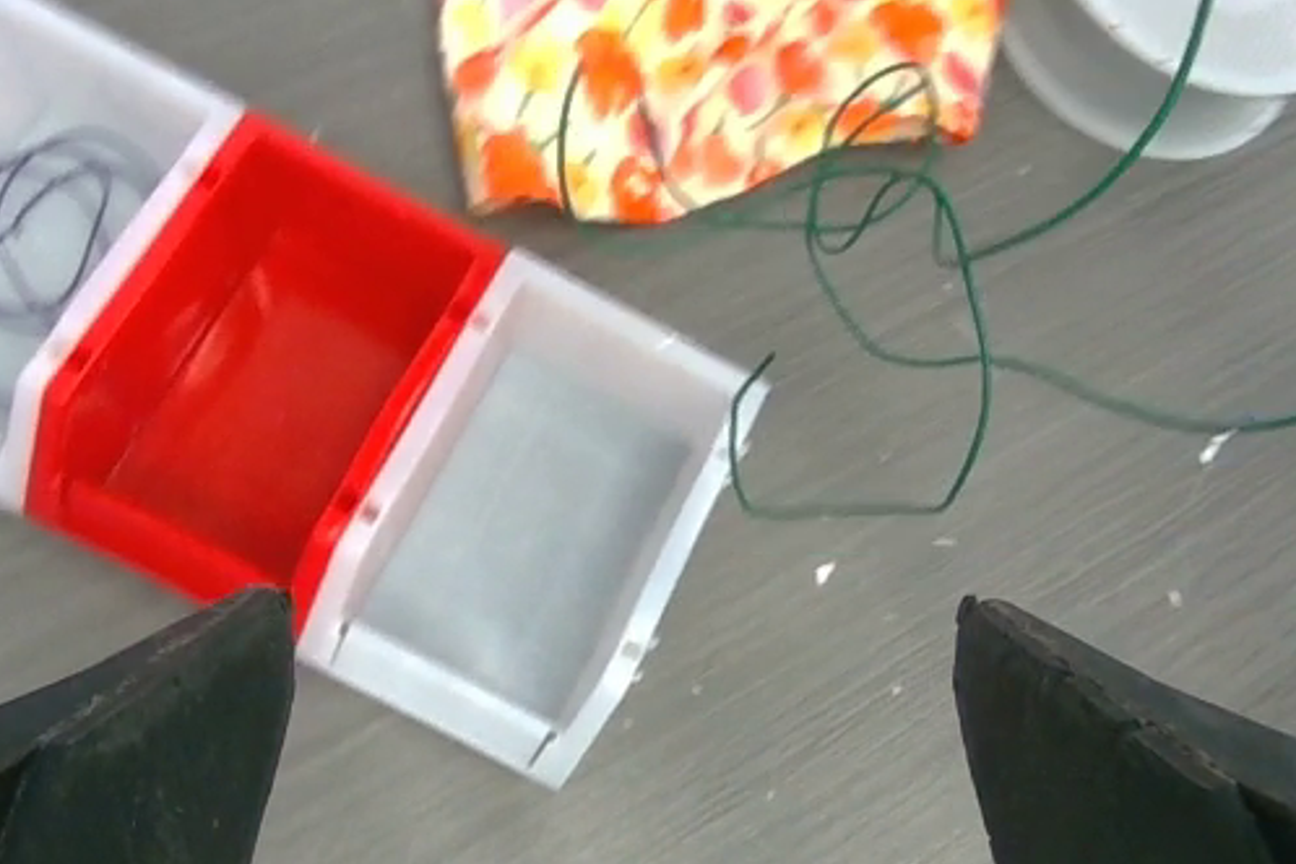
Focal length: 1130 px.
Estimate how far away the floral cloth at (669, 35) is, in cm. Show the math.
Physical size ≈ 29.9 cm
Edges: (438, 35), (1000, 35)
Apparent size = 1000 - 438 = 562 px
Distance from the camera = focal length × physical size / apparent size = 1130 × 29.9 / 562 = 60.1 cm
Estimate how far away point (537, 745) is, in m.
0.451
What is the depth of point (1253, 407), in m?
0.605
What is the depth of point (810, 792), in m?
0.508
